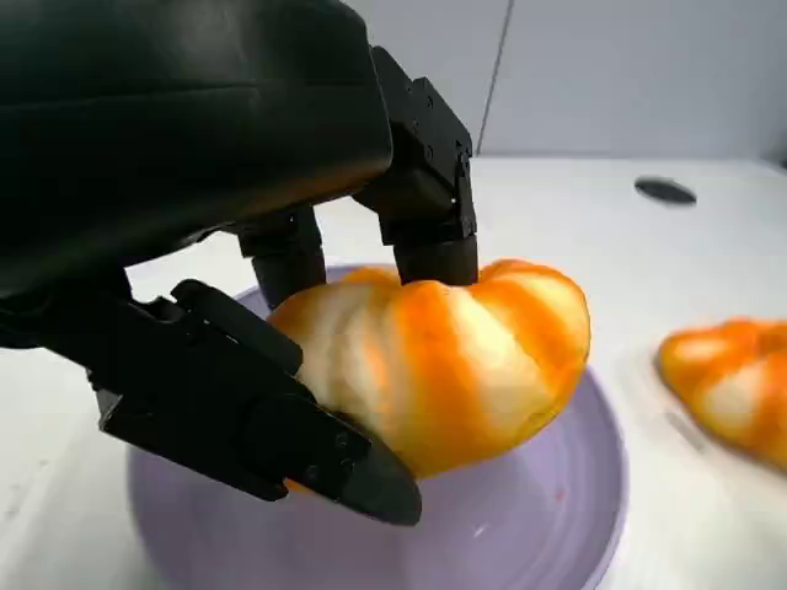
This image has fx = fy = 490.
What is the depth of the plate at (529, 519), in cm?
17.4
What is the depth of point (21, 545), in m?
0.17
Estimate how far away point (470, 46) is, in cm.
38.5
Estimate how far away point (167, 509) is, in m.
0.17
